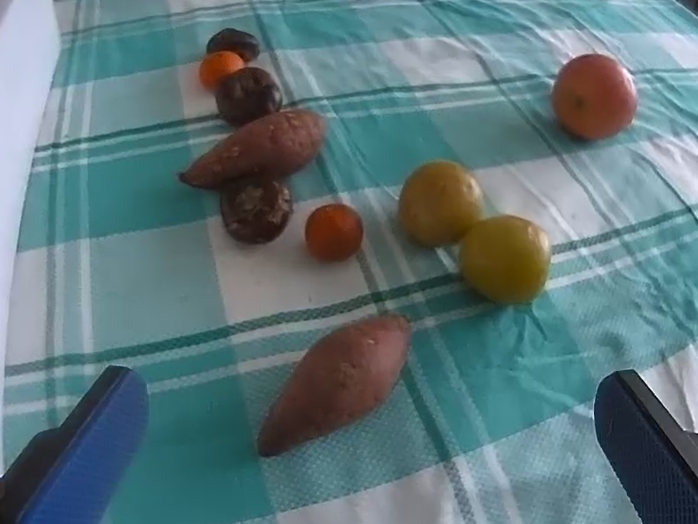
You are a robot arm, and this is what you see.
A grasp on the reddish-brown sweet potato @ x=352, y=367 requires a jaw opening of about 0.037 m.
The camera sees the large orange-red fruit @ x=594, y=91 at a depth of 0.382 m.
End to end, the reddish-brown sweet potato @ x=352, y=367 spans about 0.073 m.
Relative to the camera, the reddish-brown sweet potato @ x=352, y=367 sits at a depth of 0.229 m.
